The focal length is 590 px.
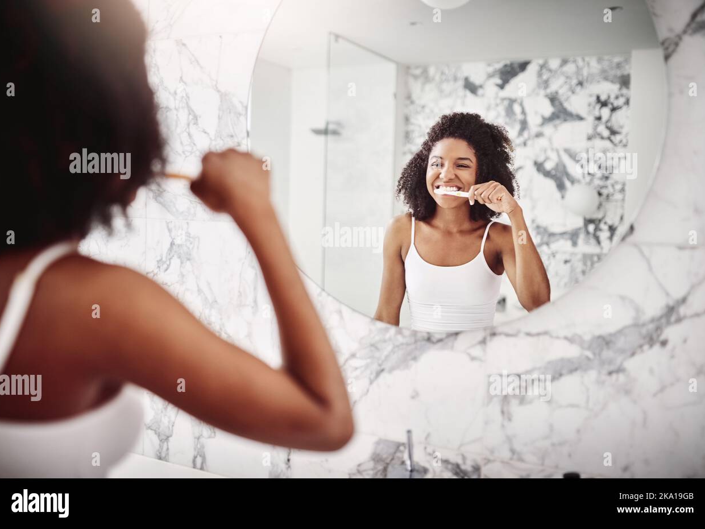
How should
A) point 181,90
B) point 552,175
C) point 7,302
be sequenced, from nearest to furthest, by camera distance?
point 7,302
point 552,175
point 181,90

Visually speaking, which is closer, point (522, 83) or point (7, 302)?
point (7, 302)

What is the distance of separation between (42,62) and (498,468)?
0.95 metres

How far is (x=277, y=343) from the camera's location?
1.15 m

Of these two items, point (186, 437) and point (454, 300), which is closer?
point (454, 300)

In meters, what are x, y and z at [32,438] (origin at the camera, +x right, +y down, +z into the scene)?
(-0.42, 0.23, 0.78)

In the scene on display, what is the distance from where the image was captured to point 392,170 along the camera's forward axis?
1.02 meters

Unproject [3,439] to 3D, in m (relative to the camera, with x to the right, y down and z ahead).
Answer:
(-0.47, 0.24, 0.80)

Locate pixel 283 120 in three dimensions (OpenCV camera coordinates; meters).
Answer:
(-0.13, -0.27, 1.09)

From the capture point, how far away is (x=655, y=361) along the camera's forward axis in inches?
37.5

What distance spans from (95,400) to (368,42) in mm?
716

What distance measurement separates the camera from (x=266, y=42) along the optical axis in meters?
1.09

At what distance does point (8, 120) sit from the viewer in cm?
100

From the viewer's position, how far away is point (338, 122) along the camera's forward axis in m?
1.05

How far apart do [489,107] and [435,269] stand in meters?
0.28

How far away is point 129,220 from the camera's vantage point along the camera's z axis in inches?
49.4

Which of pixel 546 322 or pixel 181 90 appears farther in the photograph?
pixel 181 90

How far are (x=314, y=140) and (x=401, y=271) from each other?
0.29 m

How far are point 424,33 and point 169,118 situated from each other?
55 cm

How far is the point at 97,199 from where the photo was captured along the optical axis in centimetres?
89

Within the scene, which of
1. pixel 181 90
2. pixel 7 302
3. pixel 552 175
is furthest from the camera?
pixel 181 90

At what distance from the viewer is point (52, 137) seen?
807mm

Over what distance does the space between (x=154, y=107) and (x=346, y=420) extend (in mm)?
534
